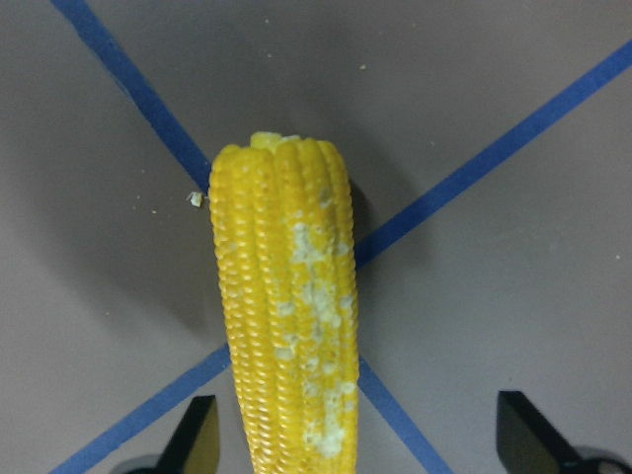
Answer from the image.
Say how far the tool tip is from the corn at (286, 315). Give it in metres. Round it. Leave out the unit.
0.04

